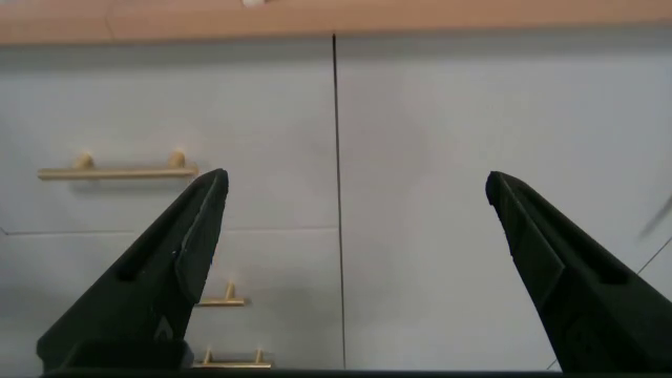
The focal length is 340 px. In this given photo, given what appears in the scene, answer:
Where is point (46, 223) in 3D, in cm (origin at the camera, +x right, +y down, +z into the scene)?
(-34.9, 4.1, 41.6)

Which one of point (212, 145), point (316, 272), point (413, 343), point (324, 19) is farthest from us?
point (413, 343)

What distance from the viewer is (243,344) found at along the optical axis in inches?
24.61

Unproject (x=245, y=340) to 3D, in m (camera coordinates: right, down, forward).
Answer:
(-0.159, 0.273, 0.616)

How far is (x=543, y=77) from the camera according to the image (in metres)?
0.303

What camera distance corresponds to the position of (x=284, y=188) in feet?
1.261

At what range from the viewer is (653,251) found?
47.0cm

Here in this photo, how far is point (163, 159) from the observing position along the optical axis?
0.356m

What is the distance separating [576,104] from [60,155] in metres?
0.511

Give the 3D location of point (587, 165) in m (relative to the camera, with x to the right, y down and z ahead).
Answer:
(0.271, -0.025, 0.363)

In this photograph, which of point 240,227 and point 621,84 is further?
point 240,227

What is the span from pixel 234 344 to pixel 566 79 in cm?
63.4

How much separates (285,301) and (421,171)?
298 mm

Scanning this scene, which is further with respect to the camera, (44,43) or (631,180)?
(631,180)

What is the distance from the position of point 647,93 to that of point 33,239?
2.305ft

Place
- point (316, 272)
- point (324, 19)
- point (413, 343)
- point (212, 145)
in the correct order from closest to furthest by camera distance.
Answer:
1. point (324, 19)
2. point (212, 145)
3. point (316, 272)
4. point (413, 343)

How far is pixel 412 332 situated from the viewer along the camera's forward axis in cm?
59.4

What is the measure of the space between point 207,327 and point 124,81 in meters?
0.440

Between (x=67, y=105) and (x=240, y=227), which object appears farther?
(x=240, y=227)

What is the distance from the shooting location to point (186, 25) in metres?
0.254

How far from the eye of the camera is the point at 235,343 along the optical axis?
24.64 inches

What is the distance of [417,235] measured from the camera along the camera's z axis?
0.427 metres

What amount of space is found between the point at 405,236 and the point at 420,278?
9.5 cm
